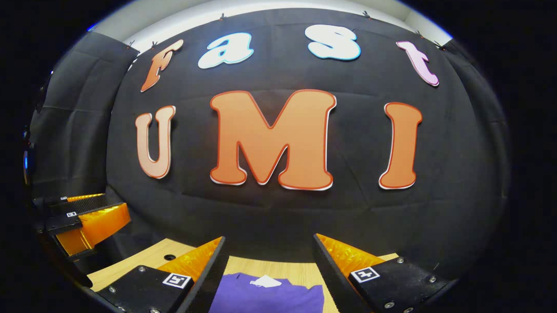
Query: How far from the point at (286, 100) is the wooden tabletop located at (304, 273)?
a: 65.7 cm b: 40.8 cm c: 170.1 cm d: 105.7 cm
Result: a
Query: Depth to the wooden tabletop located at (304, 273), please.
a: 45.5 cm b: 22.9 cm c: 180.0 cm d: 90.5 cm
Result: a
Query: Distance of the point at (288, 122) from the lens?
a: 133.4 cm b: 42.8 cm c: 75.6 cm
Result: b
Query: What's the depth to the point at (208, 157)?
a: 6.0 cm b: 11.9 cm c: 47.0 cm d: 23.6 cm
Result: c
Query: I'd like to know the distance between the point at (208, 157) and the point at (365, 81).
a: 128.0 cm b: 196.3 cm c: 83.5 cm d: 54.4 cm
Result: d
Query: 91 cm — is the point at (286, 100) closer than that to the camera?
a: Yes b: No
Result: a
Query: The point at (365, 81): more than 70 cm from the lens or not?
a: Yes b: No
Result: b
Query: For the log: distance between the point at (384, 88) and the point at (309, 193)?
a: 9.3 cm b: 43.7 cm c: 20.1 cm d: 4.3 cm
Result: b
